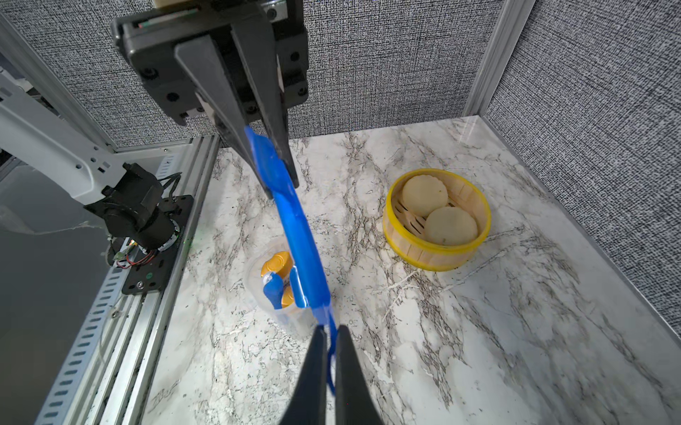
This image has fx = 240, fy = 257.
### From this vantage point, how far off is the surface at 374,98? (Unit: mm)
654 millimeters

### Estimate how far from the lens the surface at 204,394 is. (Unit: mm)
313 millimeters

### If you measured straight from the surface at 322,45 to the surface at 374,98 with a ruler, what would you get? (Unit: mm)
186 millimeters

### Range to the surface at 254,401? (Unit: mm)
305 millimeters

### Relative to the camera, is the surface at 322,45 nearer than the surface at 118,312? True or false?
false

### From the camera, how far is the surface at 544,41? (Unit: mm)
508 millimeters

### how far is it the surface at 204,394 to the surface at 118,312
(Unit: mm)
202 millimeters

